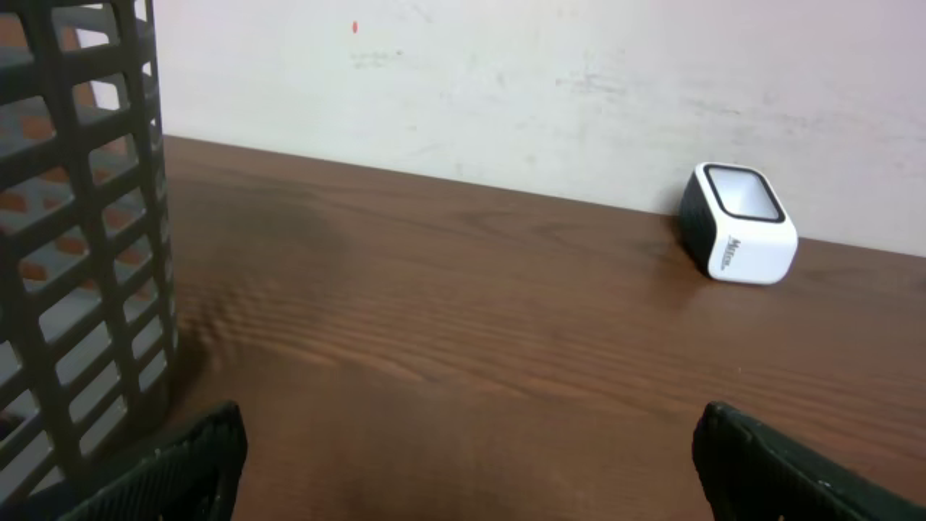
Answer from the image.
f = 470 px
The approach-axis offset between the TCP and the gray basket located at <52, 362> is 0.058 meters.
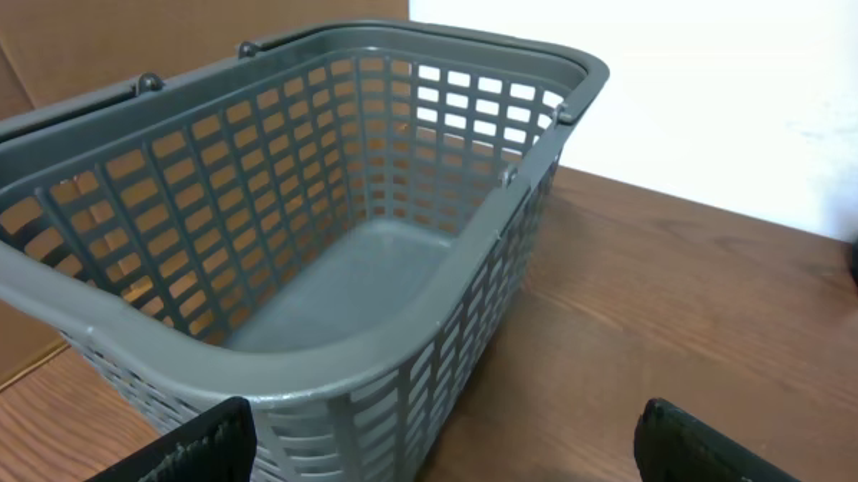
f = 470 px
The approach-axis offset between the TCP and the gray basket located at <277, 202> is 0.388 meters.
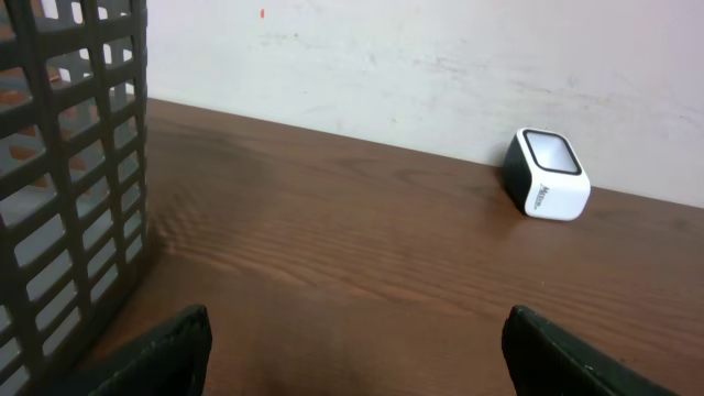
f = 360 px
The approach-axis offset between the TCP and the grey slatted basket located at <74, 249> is 0.083 meters.
